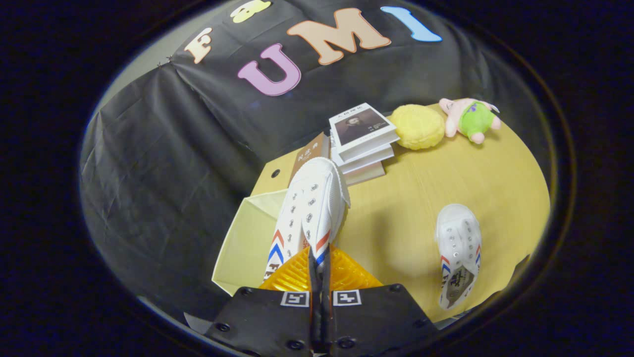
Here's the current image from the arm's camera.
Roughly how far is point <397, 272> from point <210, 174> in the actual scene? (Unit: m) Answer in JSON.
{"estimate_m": 1.015}
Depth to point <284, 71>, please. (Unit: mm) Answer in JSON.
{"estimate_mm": 622}
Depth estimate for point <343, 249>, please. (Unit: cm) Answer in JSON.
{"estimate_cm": 35.7}
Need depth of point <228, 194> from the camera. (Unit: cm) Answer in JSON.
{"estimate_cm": 87.4}
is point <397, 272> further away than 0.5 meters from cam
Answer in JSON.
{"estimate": false}
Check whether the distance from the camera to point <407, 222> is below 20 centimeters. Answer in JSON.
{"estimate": false}
